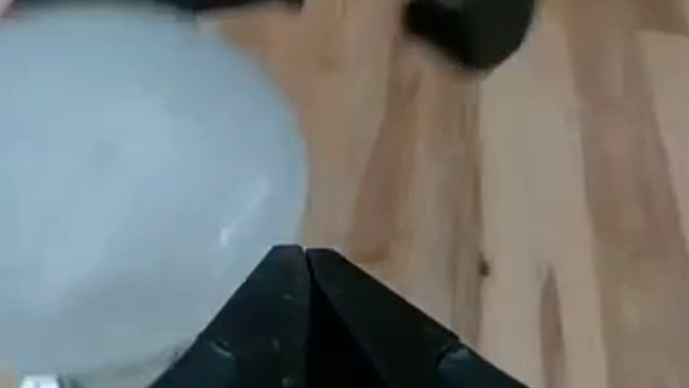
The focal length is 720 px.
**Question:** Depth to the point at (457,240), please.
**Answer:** 352 millimeters or so.

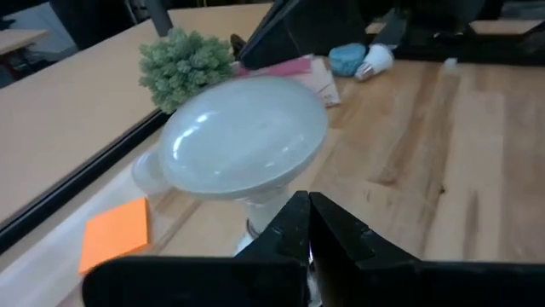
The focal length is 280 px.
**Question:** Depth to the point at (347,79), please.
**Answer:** 480 millimeters or so.

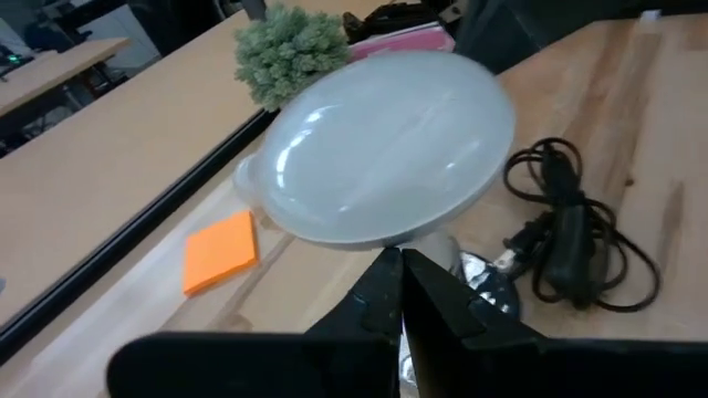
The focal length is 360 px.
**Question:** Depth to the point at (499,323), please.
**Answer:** 61 millimeters or so.

